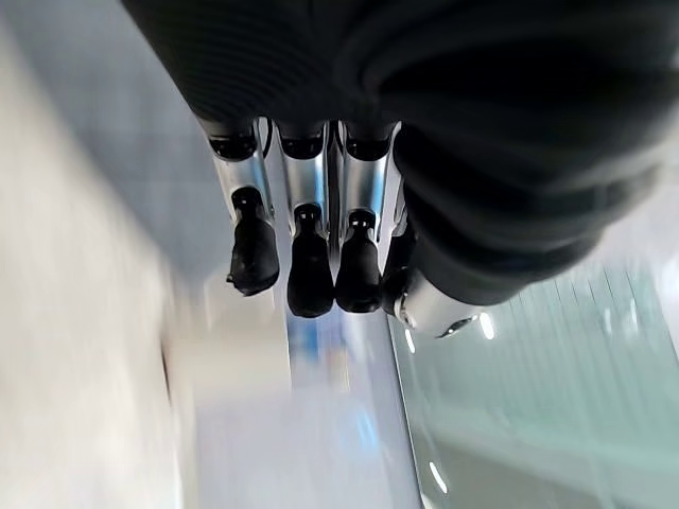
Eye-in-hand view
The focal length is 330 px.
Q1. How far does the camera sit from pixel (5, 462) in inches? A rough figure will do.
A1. approx. 5 inches

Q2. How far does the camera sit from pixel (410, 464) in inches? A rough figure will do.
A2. approx. 21 inches

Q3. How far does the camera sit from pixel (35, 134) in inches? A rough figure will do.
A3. approx. 9 inches

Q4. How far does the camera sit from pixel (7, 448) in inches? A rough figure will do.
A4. approx. 5 inches

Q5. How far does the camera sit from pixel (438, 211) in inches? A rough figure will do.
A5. approx. 3 inches

